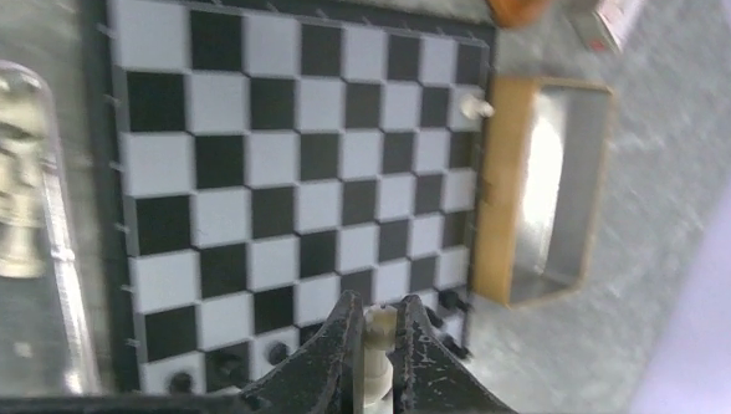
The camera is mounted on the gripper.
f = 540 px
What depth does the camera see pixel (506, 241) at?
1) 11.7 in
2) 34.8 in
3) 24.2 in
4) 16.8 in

4

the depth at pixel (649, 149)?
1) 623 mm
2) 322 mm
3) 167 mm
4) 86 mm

1

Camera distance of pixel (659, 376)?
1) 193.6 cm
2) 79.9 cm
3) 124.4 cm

2

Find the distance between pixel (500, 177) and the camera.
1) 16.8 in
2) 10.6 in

1

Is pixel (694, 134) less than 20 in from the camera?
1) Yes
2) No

2

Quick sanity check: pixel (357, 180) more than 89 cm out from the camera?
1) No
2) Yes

1

